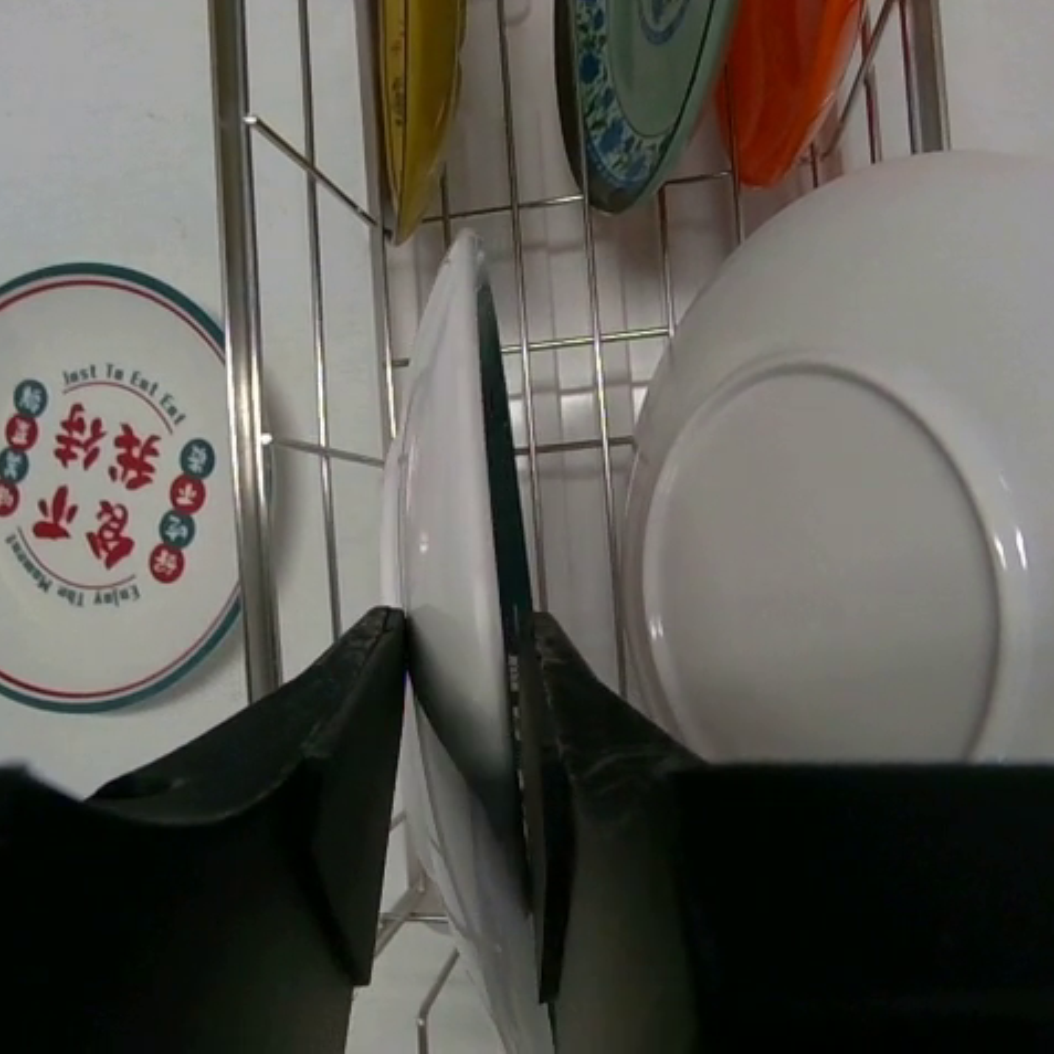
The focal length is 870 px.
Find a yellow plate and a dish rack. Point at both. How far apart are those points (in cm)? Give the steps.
Yellow plate: pixel (420, 82), depth ≈ 21.6 cm
Dish rack: pixel (233, 325), depth ≈ 22.8 cm
Difference in the image plane ≈ 7.7 cm
Depth difference = 22.8 − 21.6 = 1.2 cm
Total distance = √(difference in the image plane² + depth difference²) = √(7.7² + 1.2²) = 7.8 cm
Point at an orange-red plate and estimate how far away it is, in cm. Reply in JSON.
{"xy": [787, 71], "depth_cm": 20.9}
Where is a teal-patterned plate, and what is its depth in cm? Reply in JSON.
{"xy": [641, 82], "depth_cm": 27.6}
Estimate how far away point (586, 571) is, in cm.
33.8
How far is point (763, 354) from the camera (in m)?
0.206
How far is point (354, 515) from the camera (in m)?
0.372
